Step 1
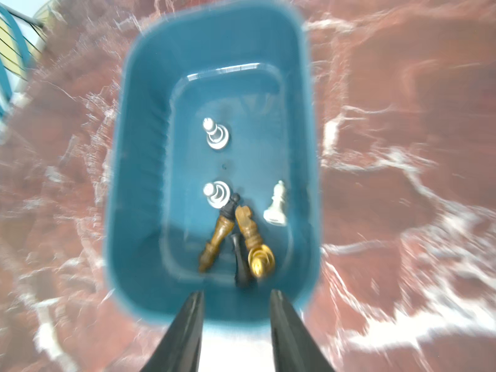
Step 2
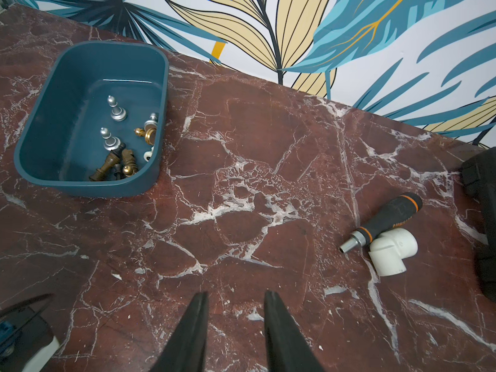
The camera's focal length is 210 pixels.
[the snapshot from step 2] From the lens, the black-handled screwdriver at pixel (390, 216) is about 33 centimeters away.
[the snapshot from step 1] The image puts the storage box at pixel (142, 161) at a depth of 20 centimeters.
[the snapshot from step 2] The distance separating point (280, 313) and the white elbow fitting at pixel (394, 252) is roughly 29 centimeters.
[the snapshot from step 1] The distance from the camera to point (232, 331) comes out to 14 centimeters.
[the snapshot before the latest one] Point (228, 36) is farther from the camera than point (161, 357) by 15 centimeters.
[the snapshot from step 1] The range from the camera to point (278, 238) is 20 centimeters.
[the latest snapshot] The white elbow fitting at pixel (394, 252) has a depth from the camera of 30 centimeters.
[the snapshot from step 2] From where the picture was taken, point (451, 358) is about 29 centimeters away.
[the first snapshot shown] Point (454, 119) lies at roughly 20 centimeters from the camera.
